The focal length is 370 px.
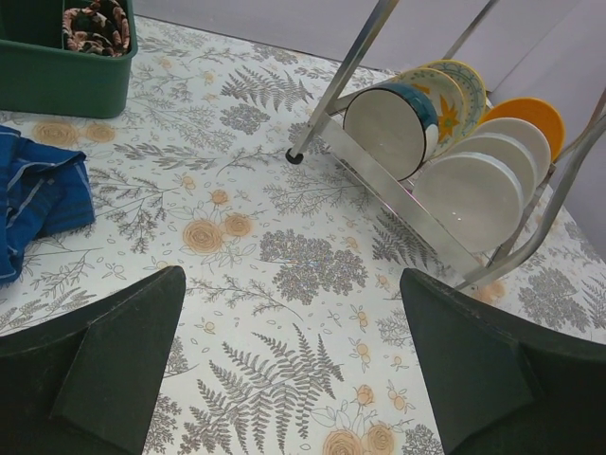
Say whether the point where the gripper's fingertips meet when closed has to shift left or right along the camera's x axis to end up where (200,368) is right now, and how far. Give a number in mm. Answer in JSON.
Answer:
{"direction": "left", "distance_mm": 78}

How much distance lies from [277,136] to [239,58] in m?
0.164

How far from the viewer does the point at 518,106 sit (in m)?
0.562

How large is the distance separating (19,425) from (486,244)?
17.56 inches

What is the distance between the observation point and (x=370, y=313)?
0.406 meters

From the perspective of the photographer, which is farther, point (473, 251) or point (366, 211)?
point (366, 211)

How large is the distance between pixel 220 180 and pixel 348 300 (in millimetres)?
196

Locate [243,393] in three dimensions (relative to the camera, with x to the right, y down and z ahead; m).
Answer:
(-0.043, 0.137, 0.311)

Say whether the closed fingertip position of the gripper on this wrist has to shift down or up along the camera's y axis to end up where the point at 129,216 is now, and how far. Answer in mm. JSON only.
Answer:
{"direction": "up", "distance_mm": 32}

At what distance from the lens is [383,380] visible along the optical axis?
368 millimetres

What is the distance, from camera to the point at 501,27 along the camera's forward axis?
0.764 meters

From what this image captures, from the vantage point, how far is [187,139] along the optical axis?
1.433 ft

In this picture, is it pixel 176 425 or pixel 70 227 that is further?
pixel 70 227

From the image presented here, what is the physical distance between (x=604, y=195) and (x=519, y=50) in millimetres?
369

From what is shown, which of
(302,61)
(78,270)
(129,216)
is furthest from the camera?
(302,61)

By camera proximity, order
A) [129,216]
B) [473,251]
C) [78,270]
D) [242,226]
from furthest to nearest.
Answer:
[473,251] → [242,226] → [129,216] → [78,270]

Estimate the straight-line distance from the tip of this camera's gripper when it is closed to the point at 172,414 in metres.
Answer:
0.203

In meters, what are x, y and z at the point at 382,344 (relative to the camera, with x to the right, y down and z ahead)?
(0.091, 0.119, 0.390)

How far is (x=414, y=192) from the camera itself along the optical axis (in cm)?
44.4

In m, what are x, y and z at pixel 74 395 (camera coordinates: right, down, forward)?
(-0.046, 0.034, 0.077)

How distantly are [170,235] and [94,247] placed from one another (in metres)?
0.068

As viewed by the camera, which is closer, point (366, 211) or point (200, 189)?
point (200, 189)

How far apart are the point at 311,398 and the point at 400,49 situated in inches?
26.78

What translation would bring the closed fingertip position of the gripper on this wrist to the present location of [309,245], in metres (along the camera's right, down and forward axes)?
(0.017, -0.001, 0.273)

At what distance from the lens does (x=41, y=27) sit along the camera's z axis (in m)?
0.405

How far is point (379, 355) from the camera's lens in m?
0.381

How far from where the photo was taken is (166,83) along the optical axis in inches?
18.60
